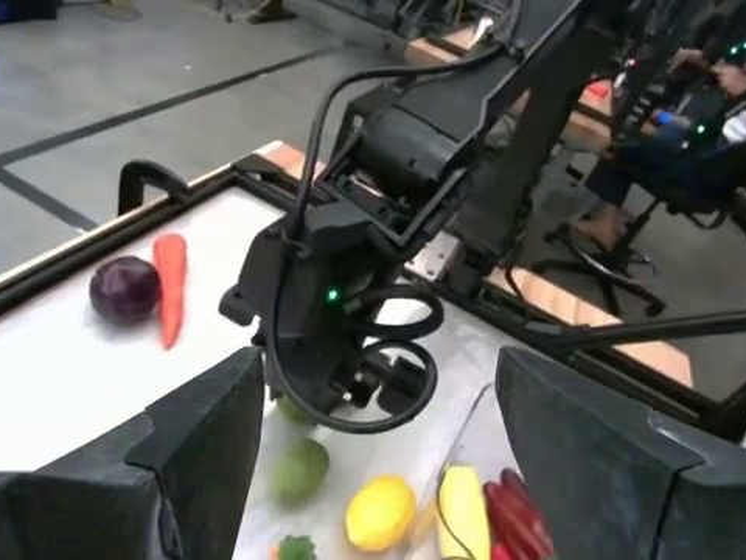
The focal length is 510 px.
Set the gripper width for the purple fruit: how wide is it? Roughly is fine. Reply in plain English. The purple fruit is approximately 6 cm in width.
Which is the closer of the two, the purple fruit or the carrot at (168, 246)? Reply in plain English. Between the purple fruit and the carrot at (168, 246), the one more in the foreground is the purple fruit.
